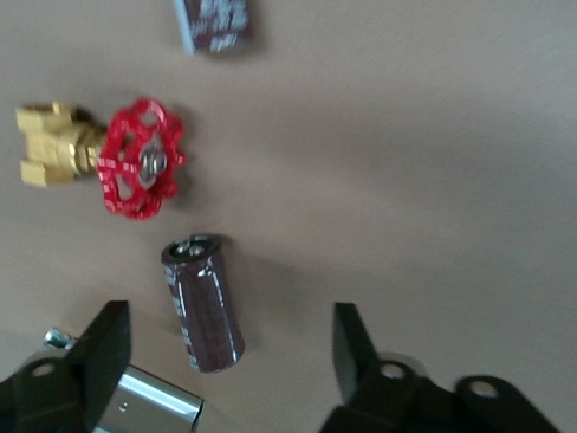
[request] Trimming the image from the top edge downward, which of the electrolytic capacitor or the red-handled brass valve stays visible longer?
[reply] the electrolytic capacitor
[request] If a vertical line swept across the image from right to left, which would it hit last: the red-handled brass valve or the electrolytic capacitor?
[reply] the red-handled brass valve
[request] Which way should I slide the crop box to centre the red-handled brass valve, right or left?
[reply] left
